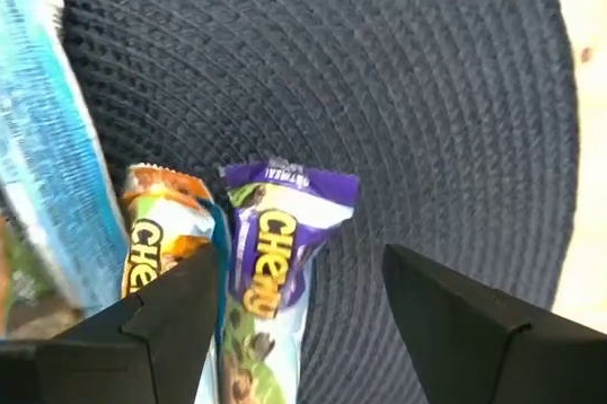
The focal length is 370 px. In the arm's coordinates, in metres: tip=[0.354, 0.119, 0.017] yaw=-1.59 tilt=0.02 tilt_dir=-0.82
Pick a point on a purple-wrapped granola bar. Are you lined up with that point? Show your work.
Purple-wrapped granola bar: pixel (276, 281)
Going straight down, the gripper lands at: (310, 261)
Error right in the picture ≈ -0.010 m
Error up in the picture ≈ -0.005 m
Picture right, in the arm's axes = (cos(yaw), sin(yaw)) = (cos(-1.59), sin(-1.59)) = (-0.019, -1.000)
Picture up, in the arm's axes = (-sin(yaw), cos(yaw)) = (1.000, -0.019)
Move = error right × picture right + error up × picture up = -0.010 × (-0.019, -1.000) + (-0.005) × (1.000, -0.019) = (-0.005, 0.010) m
New position = tip + move = (0.354, 0.119) + (-0.005, 0.010) = (0.349, 0.129) m
Distance to move = √((-0.005)² + 0.010²) = 0.011 m
Lined up (within 0.02 m)? 0.011 < 0.02, so yes
